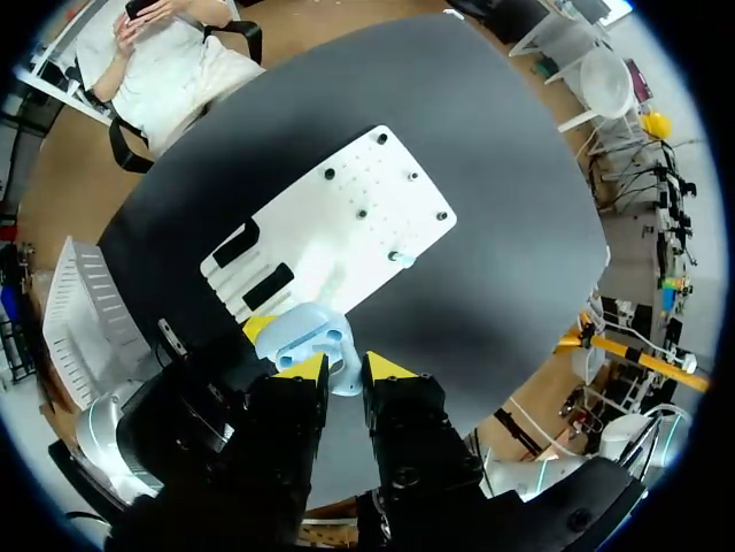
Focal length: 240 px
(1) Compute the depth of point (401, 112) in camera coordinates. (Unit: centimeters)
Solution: 28.1 centimeters
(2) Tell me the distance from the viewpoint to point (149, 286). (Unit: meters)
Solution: 0.262 meters
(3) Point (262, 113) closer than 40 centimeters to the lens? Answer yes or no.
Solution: yes
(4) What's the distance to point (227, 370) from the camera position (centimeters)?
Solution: 28.0 centimeters
